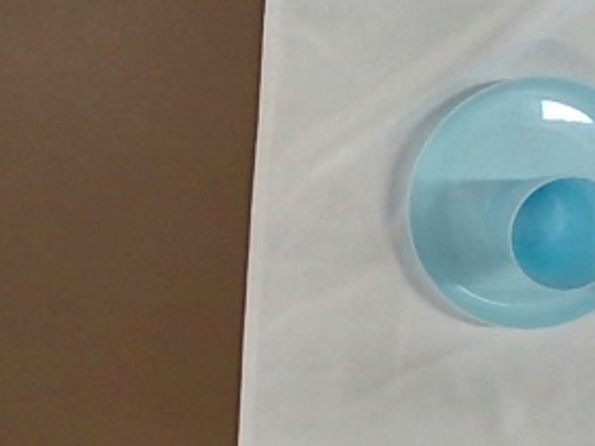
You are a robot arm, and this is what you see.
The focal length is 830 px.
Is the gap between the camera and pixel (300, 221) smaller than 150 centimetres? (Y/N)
Y.
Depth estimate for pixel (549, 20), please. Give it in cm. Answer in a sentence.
Relative to the camera, pixel (549, 20) sits at a depth of 61 centimetres.
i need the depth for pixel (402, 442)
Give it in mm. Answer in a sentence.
The z-distance from the camera to pixel (402, 442) is 647 millimetres.
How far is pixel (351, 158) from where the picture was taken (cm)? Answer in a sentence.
Pixel (351, 158) is at a depth of 62 centimetres.
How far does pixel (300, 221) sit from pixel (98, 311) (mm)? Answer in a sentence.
Measured point to point, pixel (98, 311) and pixel (300, 221) are 168 millimetres apart.
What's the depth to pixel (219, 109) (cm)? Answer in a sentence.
Pixel (219, 109) appears at a camera distance of 61 centimetres.
